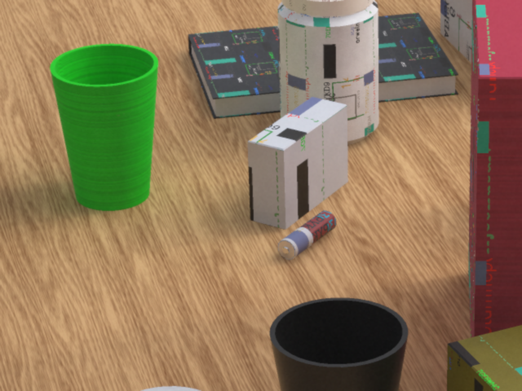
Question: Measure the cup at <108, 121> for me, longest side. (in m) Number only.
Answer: 0.1

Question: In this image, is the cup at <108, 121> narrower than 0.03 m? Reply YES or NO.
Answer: NO

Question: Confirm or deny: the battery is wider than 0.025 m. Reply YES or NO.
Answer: NO

